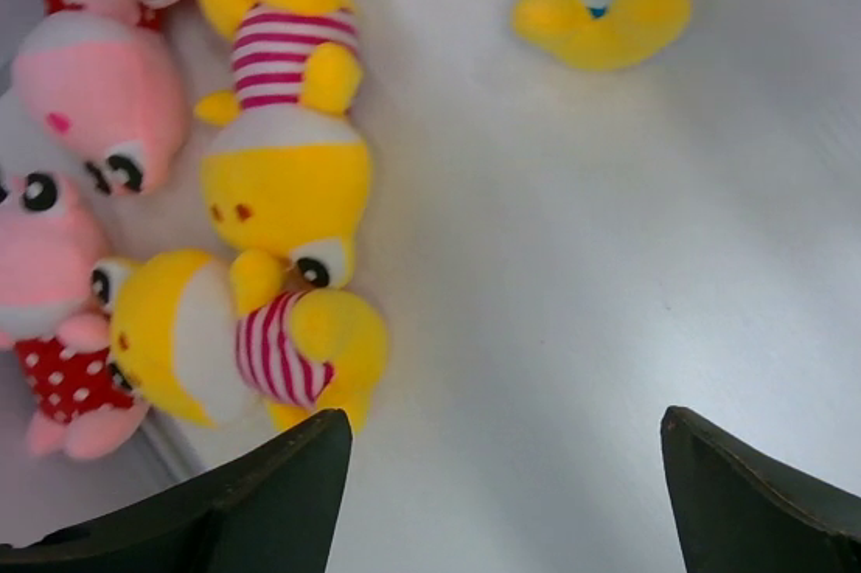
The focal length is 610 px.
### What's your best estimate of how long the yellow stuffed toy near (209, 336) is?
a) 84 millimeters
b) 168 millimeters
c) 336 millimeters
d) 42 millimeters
b)

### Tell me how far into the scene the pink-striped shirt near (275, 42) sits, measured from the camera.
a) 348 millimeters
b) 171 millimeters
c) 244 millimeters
a)

